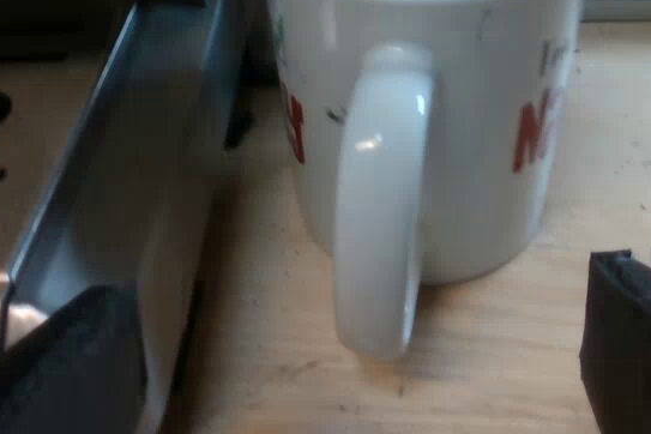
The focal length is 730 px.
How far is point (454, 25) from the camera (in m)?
0.157
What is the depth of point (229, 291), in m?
0.215
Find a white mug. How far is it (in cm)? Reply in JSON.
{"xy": [433, 76], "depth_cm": 16.2}
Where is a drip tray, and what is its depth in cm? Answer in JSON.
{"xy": [26, 142], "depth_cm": 18.0}
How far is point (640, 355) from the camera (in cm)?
8.9
